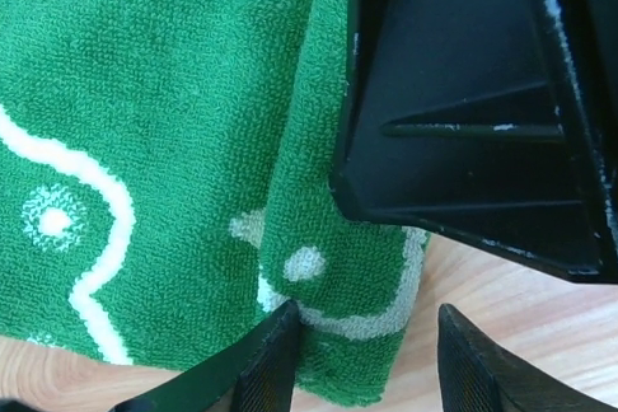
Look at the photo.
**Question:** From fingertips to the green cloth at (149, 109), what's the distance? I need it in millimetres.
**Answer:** approx. 86 mm

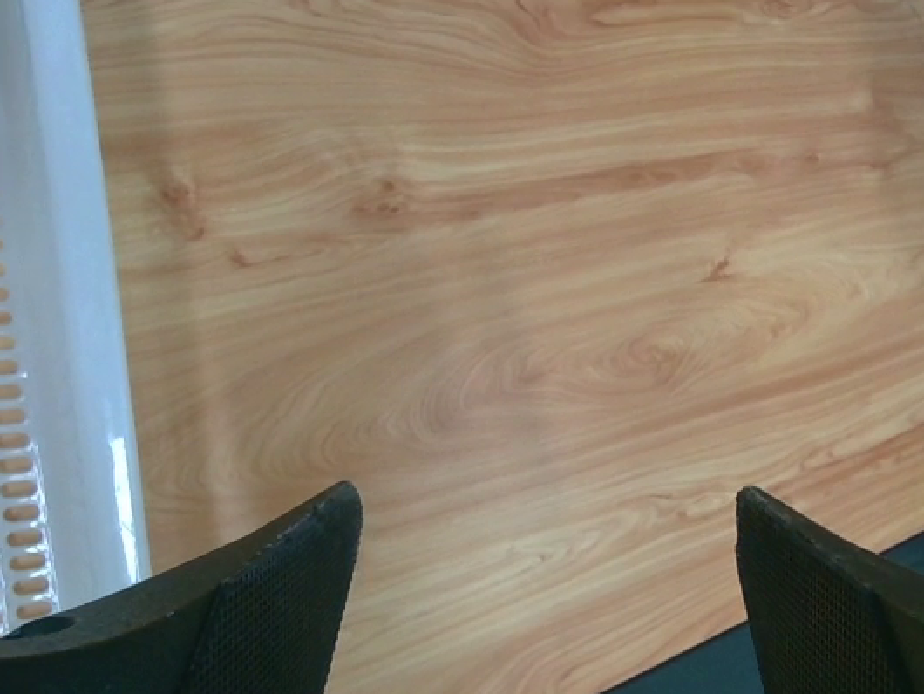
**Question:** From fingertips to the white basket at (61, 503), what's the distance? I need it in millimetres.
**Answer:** approx. 226 mm

